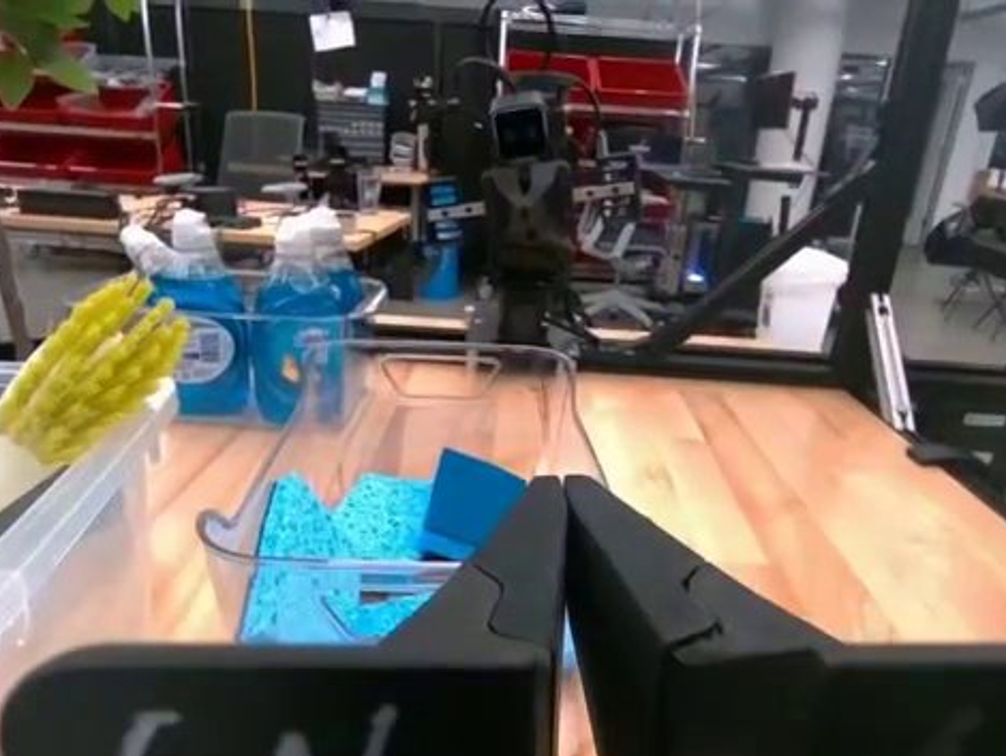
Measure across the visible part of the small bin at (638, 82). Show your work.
Actual size ~ 50.2 cm
Edges: (601, 81), (686, 85)
Apparent size = sqrt((686 - 601)**2 + (85 - 81)**2) = 85 px
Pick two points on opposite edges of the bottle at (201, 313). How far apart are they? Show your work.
Actual size ~ 16.6 cm
Edges: (179, 213), (225, 416)
Apparent size = sqrt((225 - 179)**2 + (416 - 213)**2) = 208 px
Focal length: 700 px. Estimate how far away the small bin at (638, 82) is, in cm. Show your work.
Distance = focal length * actual size / apparent size = 700 * 50.2 / 85 = 413.4 cm
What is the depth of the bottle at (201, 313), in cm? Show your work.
Distance = focal length * actual size / apparent size = 700 * 16.6 / 208 = 55.9 cm
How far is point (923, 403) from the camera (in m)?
0.754
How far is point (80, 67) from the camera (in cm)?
38.4
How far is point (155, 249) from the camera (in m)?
0.630
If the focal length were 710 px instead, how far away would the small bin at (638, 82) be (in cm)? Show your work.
Distance = focal length * actual size / apparent size = 710 * 50.2 / 85 = 419.3 cm
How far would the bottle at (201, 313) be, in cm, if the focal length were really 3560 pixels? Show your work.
Distance = focal length * actual size / apparent size = 3560 * 16.6 / 208 = 284.1 cm
